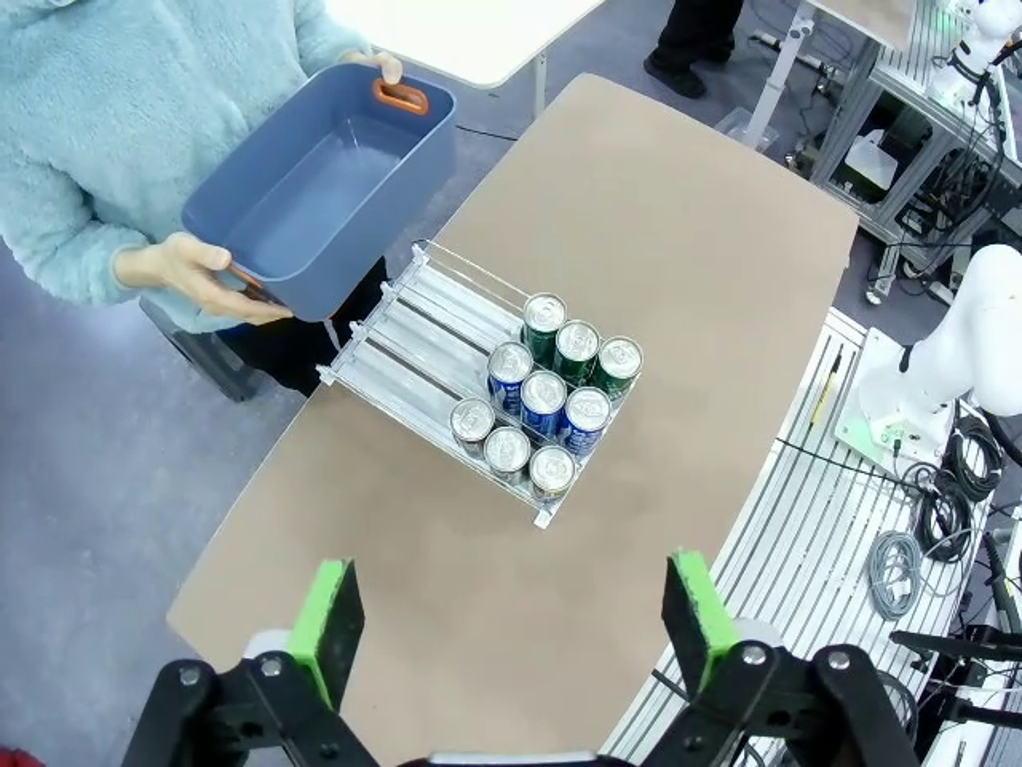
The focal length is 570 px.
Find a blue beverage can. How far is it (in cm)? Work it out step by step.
Pixel: (586, 411)
Edges: (564, 414), (604, 428)
Span in pixels = √((604 - 564)² + (428 - 414)²) = 42 px
Actual span ≈ 4.8 cm
Distance from the camera = focal length · actual span / span in pixels = 570 · 4.8 / 42 = 65.1 cm
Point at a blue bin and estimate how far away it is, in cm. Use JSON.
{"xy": [307, 203], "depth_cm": 61.4}
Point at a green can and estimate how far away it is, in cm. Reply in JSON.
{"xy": [577, 347], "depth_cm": 65.5}
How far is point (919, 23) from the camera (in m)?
1.36
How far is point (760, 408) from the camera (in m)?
0.78
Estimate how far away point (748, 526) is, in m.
0.85
